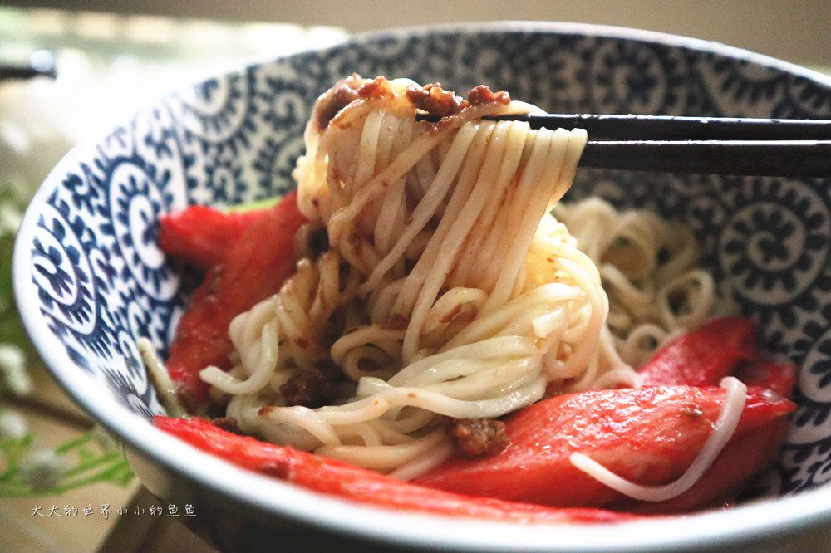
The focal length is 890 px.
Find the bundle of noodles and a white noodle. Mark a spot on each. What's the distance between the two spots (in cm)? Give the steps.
Bundle of noodles: pixel (420, 281), depth ≈ 18.6 cm
White noodle: pixel (697, 464), depth ≈ 16.9 cm
Gap in the image plane ≈ 6.3 cm
Depth gap = 18.6 - 16.9 = 1.7 cm
Straight-line distance = sqrt(gap in the image plane^2 + depth gap^2) = sqrt(6.3^2 + 1.7^2) = 6.5 cm
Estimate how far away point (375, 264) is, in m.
0.193
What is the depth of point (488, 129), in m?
0.178
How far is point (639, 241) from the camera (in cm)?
24.2
